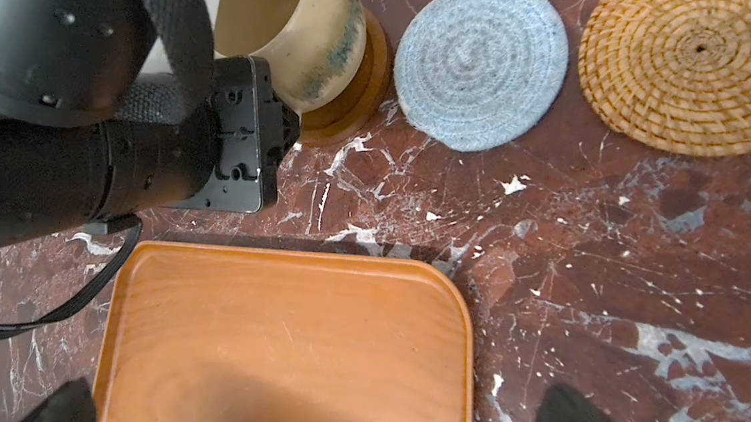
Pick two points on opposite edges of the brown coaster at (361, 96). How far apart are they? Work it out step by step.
Physical size ≈ 8.9 cm
Edges: (320, 146), (386, 35)
Size in pixels = sqrt((386 - 320)^2 + (146 - 35)^2) = 129 px
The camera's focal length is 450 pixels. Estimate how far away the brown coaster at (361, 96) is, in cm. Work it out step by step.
Depth = focal length * physical size / size in pixels = 450 * 8.9 / 129 = 31.0 cm
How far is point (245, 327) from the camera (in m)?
0.326
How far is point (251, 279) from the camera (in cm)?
33.5
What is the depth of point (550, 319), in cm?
23.0
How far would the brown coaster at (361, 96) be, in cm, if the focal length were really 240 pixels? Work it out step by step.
Depth = focal length * physical size / size in pixels = 240 * 8.9 / 129 = 16.6 cm
